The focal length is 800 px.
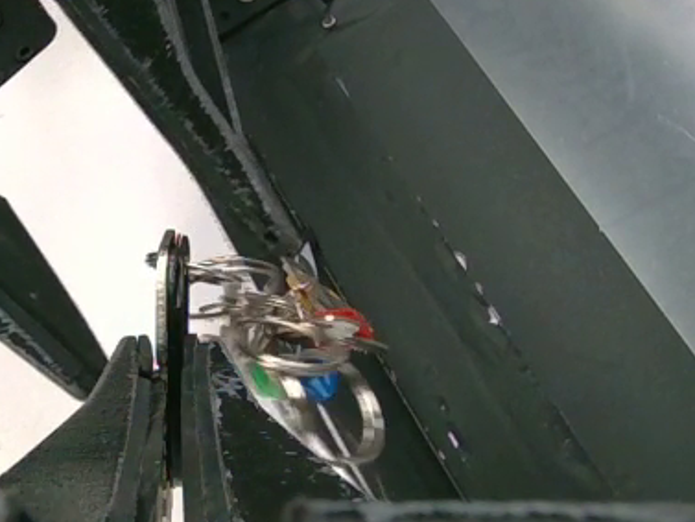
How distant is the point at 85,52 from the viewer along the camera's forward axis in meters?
0.484

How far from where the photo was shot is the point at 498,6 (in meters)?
0.469

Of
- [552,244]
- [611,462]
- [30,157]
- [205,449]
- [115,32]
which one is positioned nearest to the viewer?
[205,449]

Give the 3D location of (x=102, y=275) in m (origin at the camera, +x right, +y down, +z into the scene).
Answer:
(-0.141, 0.008, 0.446)

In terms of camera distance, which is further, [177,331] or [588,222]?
[588,222]

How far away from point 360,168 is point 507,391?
0.456 feet

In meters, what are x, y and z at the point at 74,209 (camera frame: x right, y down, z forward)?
(-0.162, -0.031, 0.458)

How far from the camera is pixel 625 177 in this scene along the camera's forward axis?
439 millimetres

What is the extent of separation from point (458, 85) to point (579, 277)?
12.1cm

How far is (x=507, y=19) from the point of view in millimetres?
466

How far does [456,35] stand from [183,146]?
1.147 feet

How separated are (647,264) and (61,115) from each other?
1.106ft

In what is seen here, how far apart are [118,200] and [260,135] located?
0.091 m

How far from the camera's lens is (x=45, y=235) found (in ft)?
1.494

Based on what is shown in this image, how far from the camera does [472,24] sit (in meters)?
0.468

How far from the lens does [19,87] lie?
1.581 ft

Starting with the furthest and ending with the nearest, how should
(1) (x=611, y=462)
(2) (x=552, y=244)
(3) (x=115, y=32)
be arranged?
1. (2) (x=552, y=244)
2. (1) (x=611, y=462)
3. (3) (x=115, y=32)

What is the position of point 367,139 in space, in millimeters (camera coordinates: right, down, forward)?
(9, -67, 451)

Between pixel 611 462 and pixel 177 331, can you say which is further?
pixel 611 462

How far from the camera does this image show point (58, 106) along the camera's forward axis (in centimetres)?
47.7

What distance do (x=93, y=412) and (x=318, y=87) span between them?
38.2 cm

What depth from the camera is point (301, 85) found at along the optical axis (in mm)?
463

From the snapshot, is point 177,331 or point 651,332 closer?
point 177,331
